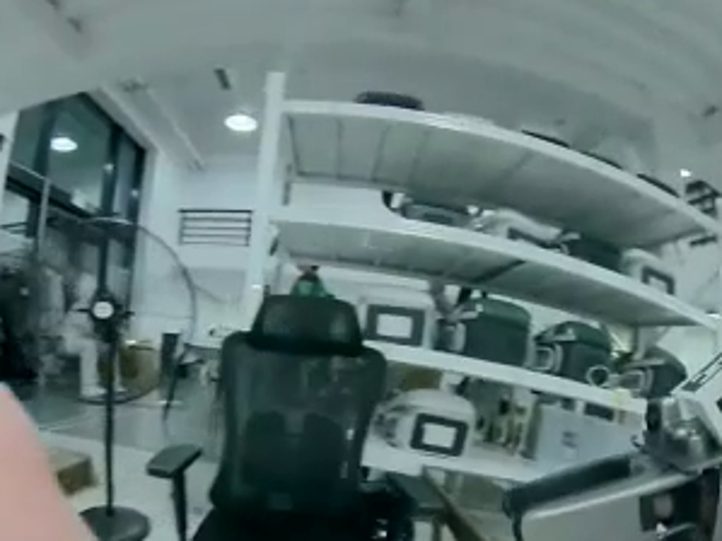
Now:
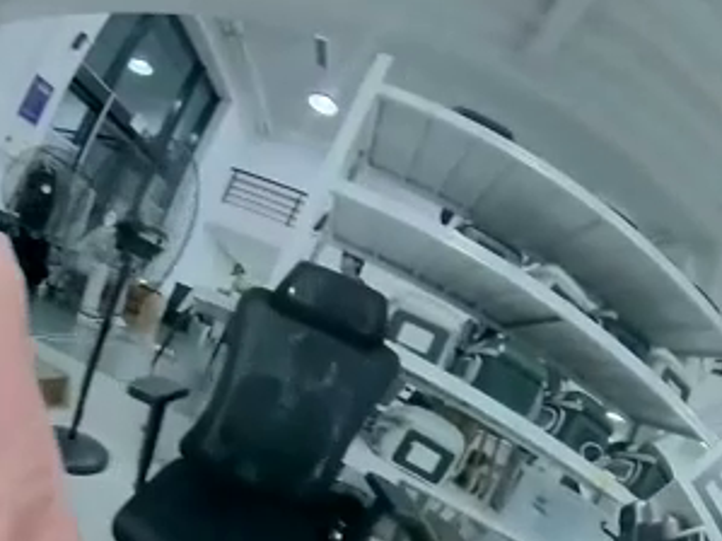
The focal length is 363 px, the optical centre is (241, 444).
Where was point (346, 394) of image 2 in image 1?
[348, 399]
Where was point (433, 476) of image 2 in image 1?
[454, 450]
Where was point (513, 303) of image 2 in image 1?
[475, 260]
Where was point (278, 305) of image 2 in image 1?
[258, 343]
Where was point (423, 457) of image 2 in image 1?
[439, 435]
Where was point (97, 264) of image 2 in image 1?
[84, 341]
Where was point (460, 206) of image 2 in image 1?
[396, 184]
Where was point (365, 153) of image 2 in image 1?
[292, 166]
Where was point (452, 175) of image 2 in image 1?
[378, 160]
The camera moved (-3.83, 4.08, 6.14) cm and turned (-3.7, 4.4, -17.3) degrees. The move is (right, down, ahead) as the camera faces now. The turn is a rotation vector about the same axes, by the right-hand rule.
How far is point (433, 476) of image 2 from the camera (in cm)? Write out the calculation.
Match in image 1: (454, 450)
Lens distortion: too large to triangulate
Depth ≈ 130.0 cm
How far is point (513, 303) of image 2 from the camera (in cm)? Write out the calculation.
Match in image 1: (475, 260)
Lens distortion: too large to triangulate
Depth ≈ 113.0 cm
